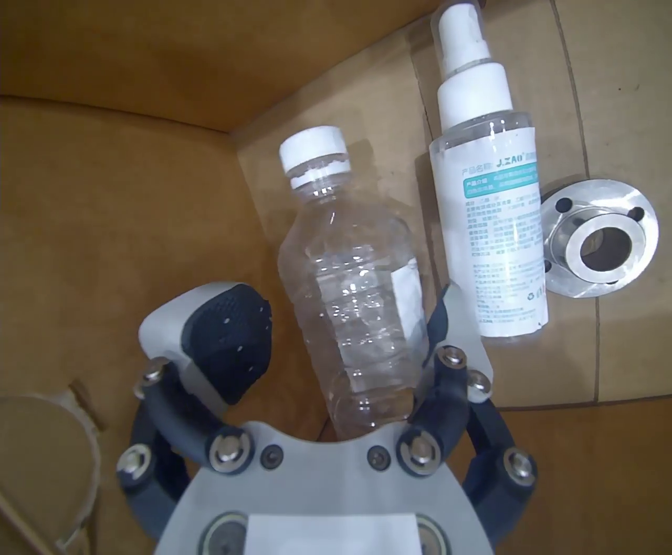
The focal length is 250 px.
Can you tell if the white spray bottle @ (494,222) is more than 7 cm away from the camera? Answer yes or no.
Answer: yes
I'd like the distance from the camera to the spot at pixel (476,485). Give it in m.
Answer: The depth is 0.066 m.
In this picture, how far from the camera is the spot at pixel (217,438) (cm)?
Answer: Looks like 6.1 cm.
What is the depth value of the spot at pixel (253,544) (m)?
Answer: Maybe 0.045 m.
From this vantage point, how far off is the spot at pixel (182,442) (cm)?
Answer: 6.4 cm, roughly.
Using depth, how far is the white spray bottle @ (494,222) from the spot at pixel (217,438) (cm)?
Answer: Straight line: 14.9 cm.
